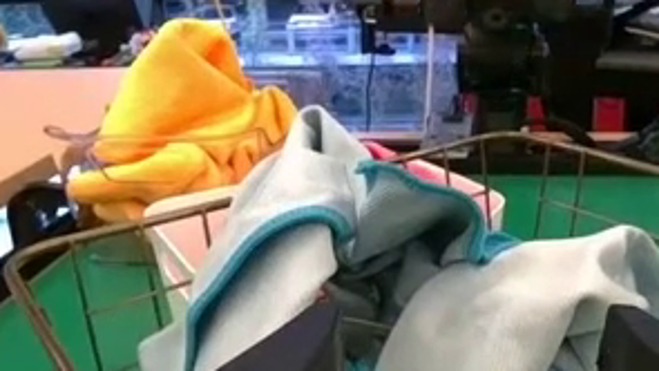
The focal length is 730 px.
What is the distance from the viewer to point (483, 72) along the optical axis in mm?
717

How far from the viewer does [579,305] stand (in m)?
0.23

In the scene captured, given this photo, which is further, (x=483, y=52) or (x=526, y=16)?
(x=483, y=52)

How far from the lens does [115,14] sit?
7.696 ft

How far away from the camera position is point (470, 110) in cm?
75.8

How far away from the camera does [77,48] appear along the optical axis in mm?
2205

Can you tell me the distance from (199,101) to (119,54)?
5.750 feet

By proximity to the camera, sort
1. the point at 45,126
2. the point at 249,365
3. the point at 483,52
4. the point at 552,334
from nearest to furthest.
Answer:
1. the point at 249,365
2. the point at 552,334
3. the point at 483,52
4. the point at 45,126

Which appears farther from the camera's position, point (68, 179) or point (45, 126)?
point (45, 126)

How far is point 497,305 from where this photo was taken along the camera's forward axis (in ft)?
0.79

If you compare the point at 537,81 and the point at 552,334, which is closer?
the point at 552,334

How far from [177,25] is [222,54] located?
4.0 cm

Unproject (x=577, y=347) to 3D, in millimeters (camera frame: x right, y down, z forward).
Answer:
(83, 54, 233)

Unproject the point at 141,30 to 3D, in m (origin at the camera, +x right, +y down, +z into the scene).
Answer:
(-0.582, -0.484, 2.344)

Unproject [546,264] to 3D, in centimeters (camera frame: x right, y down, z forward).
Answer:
(7.6, 2.8, 24.7)

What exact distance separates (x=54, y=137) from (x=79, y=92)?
31.7cm

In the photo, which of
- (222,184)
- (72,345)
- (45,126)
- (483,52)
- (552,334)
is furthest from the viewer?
(45,126)

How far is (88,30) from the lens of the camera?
239.3 centimetres

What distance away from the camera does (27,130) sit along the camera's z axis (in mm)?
980

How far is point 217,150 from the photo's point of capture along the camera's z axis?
1.849 ft

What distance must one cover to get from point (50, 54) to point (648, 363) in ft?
7.49

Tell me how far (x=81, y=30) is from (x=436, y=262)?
7.683 ft
